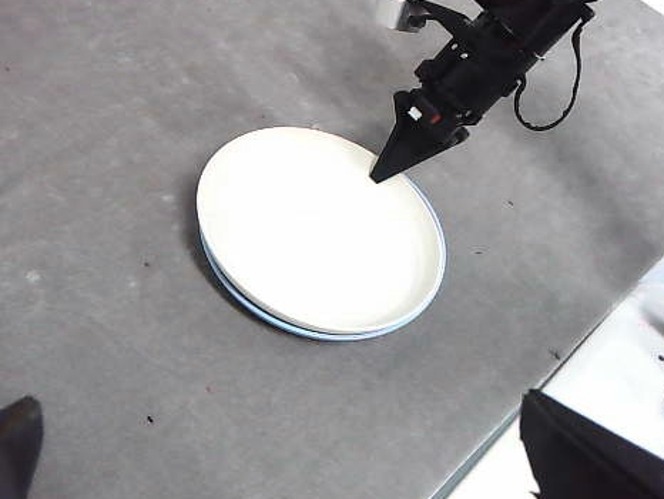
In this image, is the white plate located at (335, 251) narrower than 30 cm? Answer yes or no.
yes
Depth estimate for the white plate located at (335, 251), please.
Roughly 524 mm from the viewpoint.
